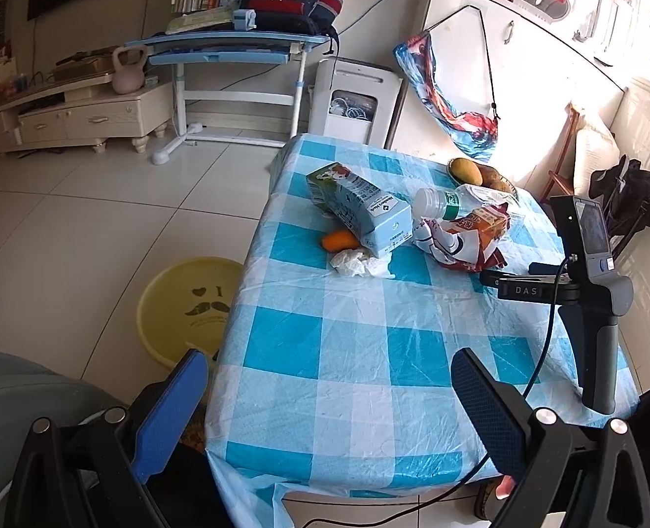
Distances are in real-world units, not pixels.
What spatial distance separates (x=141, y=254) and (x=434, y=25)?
136.3 centimetres

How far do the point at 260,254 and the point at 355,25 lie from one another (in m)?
1.390

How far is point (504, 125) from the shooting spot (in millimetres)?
1138

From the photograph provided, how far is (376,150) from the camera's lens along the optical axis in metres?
0.504

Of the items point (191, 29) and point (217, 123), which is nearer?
point (191, 29)

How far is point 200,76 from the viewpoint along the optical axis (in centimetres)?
127.1

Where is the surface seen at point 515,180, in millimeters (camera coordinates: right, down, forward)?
(1008, -444, 1340)

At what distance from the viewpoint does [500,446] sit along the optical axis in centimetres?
6.6

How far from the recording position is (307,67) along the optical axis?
1.155 m

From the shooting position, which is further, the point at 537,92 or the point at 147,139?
the point at 147,139

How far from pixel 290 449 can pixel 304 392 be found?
0.044 meters

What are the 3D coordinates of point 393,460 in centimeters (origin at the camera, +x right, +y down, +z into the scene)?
(4.6, 13.2, 17.0)

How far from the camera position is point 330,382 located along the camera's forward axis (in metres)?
0.209

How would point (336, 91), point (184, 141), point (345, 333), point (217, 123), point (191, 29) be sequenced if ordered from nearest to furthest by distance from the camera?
point (345, 333) < point (191, 29) < point (336, 91) < point (184, 141) < point (217, 123)

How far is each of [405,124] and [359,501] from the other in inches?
53.94

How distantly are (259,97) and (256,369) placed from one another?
4.288 ft

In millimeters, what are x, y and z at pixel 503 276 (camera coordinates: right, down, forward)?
(184, 13, 274)

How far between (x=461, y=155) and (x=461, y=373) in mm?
1452

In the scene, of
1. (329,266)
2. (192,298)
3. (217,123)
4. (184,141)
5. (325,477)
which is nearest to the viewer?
(325,477)

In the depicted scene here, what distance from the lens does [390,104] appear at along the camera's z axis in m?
1.167

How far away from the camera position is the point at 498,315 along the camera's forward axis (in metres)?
0.283

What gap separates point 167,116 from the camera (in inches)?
50.41

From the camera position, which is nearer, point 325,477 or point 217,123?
point 325,477
